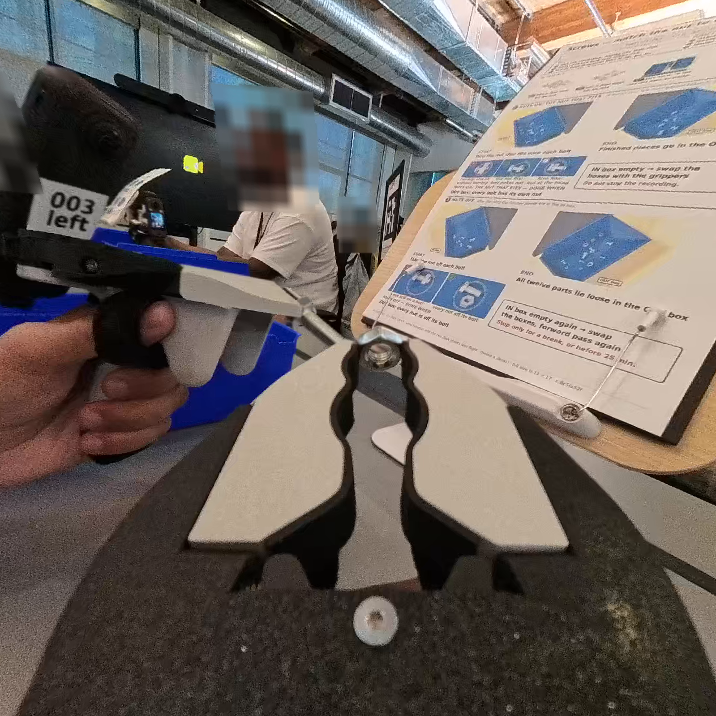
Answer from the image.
Answer this for the image: the point at x=551, y=488 closer to the camera than the point at x=82, y=275?
Yep
distance from camera to the point at x=348, y=492, in inches?
2.8 in from the camera.
Note to self: check how much farther the point at x=566, y=96 is from the camera than the point at x=322, y=534. [inches]
by 12.3 in
Kindly provide the distance between the point at x=348, y=492 and the point at x=82, y=275. [inches]
Straight line: 6.5 in.
Estimate the distance from the camera to the point at x=551, y=342. [inches]
About 10.3 in.
From the camera, how far is the point at x=166, y=38, in inches?
162.0 in or so.
